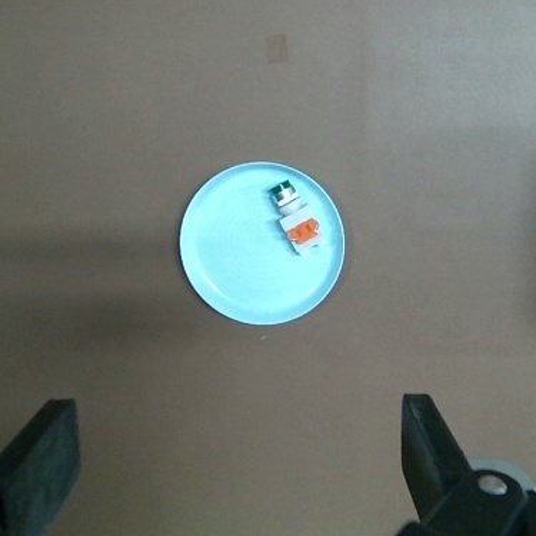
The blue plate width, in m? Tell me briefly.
Close to 0.186 meters.
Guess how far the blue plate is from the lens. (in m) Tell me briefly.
The blue plate sits about 0.631 meters away.
